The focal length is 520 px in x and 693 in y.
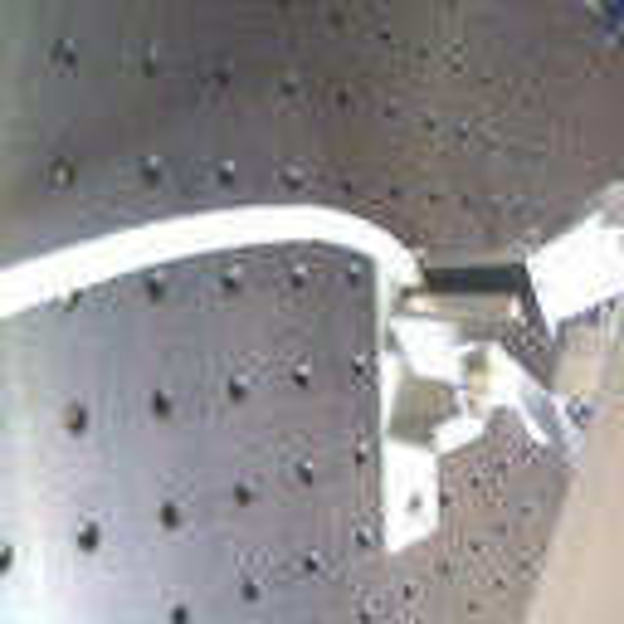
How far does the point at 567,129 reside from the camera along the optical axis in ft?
0.998

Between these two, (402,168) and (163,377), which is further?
(402,168)

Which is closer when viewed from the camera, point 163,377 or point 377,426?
point 163,377

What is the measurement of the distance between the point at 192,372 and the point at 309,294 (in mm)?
46

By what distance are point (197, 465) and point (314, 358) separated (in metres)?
0.049

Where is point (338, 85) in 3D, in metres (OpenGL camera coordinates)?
(0.011, 0.063, -0.181)

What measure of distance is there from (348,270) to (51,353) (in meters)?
0.105

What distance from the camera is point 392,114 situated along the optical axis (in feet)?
0.656

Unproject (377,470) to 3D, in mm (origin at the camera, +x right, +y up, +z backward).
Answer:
(26, -43, -190)

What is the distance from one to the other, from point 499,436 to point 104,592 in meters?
0.190

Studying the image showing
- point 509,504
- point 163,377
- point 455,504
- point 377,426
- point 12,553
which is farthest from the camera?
point 509,504

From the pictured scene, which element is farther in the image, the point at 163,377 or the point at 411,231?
the point at 411,231

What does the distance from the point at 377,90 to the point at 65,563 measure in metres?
0.163

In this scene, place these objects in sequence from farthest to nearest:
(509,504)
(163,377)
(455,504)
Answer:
1. (509,504)
2. (455,504)
3. (163,377)

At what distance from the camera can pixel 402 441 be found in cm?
18.2

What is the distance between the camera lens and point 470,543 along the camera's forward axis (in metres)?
0.228

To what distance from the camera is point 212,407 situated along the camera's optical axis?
149 millimetres

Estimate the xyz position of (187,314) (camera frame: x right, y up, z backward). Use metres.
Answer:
(-0.034, 0.000, -0.145)

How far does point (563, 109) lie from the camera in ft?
0.986

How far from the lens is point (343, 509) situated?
0.589 ft

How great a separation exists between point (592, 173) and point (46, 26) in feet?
1.125

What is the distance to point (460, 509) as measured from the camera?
0.730 ft

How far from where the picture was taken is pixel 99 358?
0.423 feet
